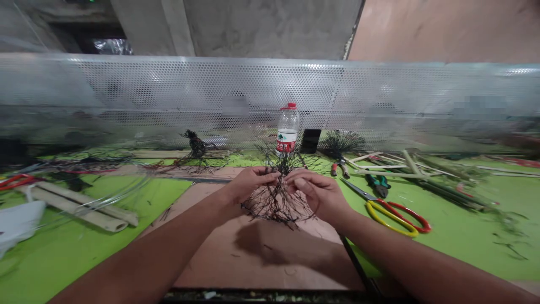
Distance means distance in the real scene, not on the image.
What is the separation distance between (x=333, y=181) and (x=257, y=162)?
1.356ft

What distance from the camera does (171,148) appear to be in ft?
2.483

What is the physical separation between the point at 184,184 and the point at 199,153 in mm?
196

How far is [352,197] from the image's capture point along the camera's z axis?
39.0cm

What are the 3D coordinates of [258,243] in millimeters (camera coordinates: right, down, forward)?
(-21, 243, 269)

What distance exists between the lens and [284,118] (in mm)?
556

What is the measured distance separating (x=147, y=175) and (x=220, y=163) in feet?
0.877

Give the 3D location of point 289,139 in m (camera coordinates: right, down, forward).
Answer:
(0.097, -0.079, 0.602)

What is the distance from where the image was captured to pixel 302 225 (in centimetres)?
30.5

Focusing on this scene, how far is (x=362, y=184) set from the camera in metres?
0.459

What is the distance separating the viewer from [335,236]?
0.282m

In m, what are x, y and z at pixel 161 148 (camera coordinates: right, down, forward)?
(-0.613, -0.031, 0.758)

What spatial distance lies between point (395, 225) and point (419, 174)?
343 millimetres

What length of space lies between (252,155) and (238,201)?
411 millimetres

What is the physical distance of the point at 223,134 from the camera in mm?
1141

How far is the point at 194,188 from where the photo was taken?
43.1 centimetres

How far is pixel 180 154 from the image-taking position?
64.9 centimetres

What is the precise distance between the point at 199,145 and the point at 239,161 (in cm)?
19.8
